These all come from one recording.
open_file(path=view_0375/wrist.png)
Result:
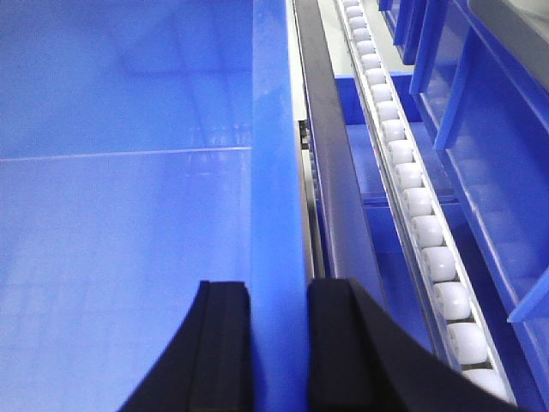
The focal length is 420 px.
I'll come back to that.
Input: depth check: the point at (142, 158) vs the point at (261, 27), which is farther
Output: point at (142, 158)
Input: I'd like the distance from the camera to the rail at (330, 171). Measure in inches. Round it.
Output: 14
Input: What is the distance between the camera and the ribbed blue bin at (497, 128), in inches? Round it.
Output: 13
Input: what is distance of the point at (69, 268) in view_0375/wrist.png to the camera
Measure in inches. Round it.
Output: 11
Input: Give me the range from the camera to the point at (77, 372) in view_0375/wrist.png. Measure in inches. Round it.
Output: 10
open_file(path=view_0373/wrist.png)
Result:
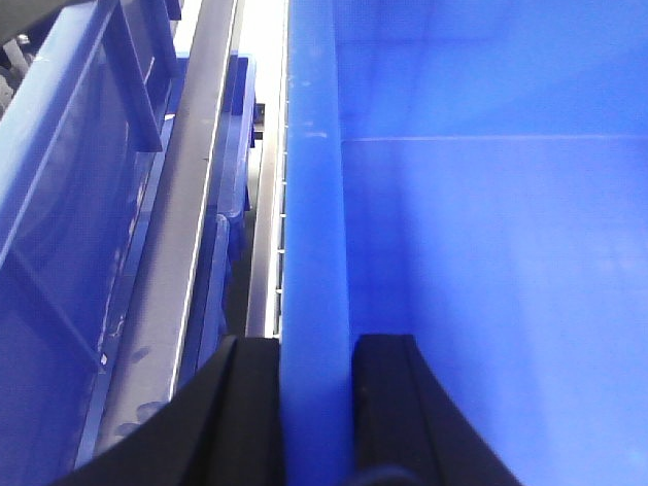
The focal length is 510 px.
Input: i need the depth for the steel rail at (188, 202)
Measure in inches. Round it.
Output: 14
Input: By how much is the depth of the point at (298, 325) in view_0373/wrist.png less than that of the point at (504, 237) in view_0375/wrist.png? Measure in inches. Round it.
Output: 9
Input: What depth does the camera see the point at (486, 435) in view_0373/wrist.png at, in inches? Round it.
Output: 11
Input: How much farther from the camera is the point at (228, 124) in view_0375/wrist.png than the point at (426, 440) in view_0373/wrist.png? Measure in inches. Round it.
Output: 10
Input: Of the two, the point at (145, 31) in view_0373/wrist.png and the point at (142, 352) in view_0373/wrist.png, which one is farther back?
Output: point at (145, 31) in view_0373/wrist.png
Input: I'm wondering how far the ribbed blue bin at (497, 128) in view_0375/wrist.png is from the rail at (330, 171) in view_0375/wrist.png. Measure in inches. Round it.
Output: 5
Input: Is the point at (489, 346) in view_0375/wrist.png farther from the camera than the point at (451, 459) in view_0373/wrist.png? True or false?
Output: true
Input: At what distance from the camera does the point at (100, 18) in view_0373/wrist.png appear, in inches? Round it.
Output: 10
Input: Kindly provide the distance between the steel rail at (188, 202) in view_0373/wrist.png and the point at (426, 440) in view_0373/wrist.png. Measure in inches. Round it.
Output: 12
